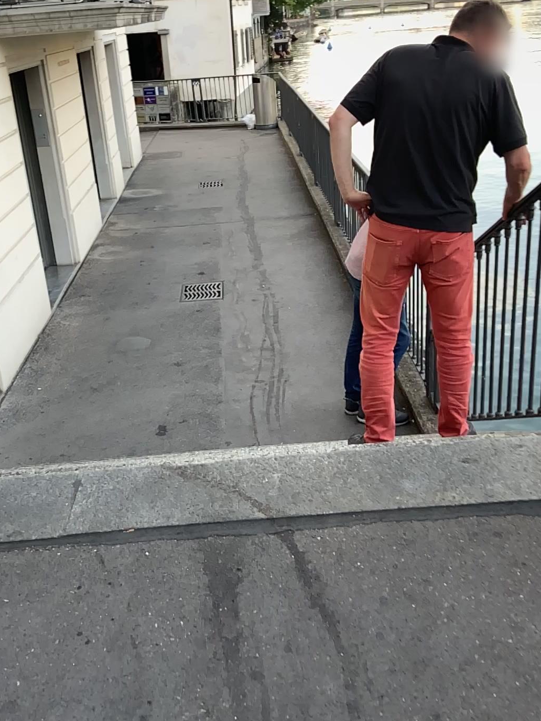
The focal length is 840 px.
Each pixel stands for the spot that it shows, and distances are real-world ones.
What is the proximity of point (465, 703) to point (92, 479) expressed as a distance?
50.5 inches

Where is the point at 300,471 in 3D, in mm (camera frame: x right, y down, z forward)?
(86, 319, 2428)

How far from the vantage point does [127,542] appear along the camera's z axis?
2208 mm

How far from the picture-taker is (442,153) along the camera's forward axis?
9.73ft

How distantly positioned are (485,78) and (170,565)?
198 centimetres

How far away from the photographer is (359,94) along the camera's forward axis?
3.03 meters

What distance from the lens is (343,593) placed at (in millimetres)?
1988

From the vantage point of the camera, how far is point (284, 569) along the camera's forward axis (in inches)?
81.8

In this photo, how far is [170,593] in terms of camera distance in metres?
2.02

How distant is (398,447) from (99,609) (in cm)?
98

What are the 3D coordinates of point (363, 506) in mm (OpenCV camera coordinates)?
(251, 395, 2288)

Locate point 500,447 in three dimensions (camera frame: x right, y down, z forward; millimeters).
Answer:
(676, 256, 2487)

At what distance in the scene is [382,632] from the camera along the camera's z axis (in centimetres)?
186

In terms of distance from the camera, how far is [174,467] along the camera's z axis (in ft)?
8.49

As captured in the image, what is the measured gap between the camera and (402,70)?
9.74ft

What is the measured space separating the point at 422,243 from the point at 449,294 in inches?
9.0
